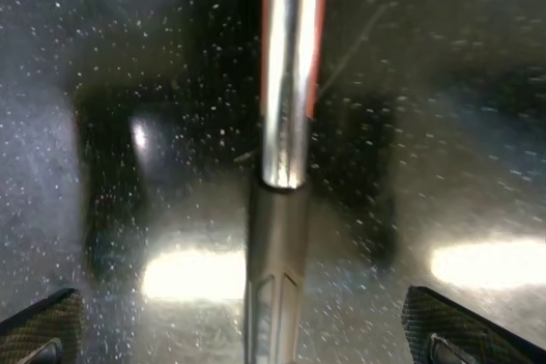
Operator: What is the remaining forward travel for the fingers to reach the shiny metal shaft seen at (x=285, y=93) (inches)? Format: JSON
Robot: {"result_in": 0.5}
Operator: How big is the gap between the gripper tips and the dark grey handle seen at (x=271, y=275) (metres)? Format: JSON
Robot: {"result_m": 0.010}
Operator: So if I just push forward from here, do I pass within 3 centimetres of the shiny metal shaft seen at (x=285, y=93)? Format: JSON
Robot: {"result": false}
